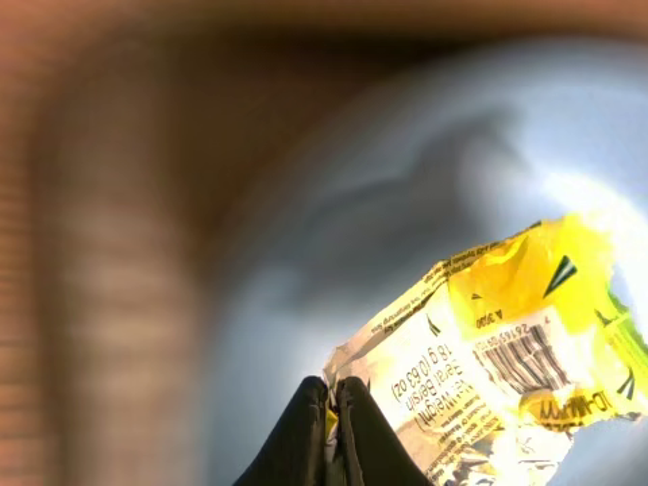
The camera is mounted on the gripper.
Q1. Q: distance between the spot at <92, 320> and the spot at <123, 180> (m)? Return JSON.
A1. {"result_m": 0.046}

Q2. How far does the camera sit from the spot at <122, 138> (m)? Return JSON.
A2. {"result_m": 0.135}

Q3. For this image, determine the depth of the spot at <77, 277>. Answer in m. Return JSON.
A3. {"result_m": 0.138}

